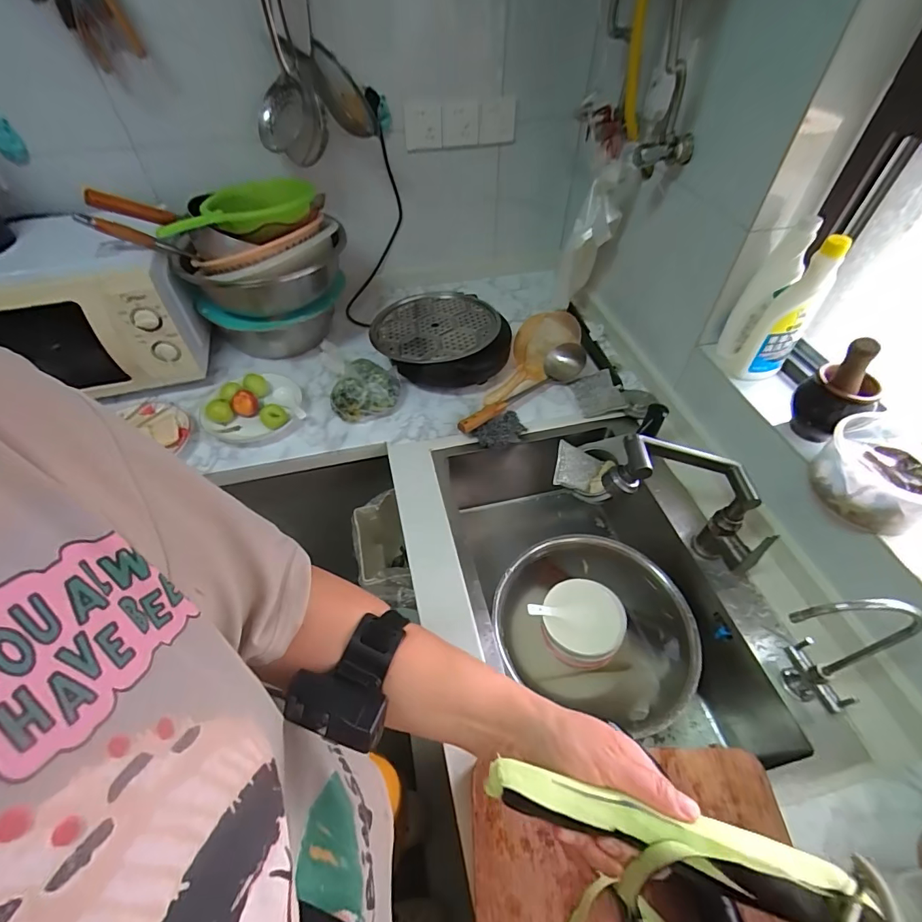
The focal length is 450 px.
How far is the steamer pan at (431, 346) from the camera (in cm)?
100.8
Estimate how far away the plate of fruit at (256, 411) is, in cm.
93.0
